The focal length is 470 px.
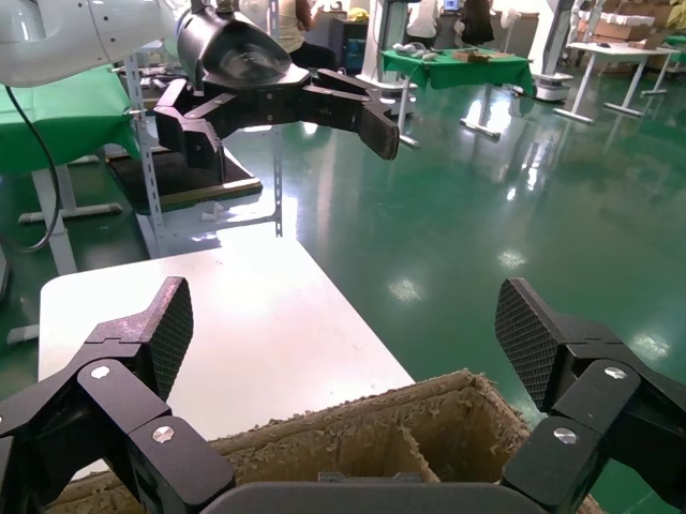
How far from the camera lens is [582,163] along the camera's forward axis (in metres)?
3.739

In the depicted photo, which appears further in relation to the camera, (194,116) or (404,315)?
(404,315)

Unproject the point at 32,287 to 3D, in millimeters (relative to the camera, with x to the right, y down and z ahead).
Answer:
(-1345, 132, 1930)

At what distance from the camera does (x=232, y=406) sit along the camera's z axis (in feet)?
2.427

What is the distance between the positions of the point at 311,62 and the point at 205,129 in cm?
488.9

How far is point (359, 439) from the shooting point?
422mm

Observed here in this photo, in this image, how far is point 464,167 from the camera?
3.538 metres

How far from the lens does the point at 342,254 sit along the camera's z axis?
243.8 cm

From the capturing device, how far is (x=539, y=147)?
4014 mm

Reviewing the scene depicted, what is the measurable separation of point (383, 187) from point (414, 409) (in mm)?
2811

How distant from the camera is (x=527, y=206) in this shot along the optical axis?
10.005 feet

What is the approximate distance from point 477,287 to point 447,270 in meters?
0.181

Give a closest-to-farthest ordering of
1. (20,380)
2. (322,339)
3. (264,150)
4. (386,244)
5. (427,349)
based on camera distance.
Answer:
(322,339)
(20,380)
(427,349)
(386,244)
(264,150)

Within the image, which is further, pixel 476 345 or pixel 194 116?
pixel 476 345

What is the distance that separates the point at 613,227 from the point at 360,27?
3.432 m

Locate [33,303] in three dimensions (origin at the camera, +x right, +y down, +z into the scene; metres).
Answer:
(-1.286, 0.194, 1.851)

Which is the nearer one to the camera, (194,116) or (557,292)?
(194,116)

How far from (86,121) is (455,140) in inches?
130.61

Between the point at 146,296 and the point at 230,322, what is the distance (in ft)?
0.644

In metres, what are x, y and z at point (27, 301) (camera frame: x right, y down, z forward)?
(-1.319, 0.186, 1.858)

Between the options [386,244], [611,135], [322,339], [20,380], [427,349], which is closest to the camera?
[322,339]

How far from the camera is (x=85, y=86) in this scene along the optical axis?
1.512m

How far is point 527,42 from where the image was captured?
5607 millimetres
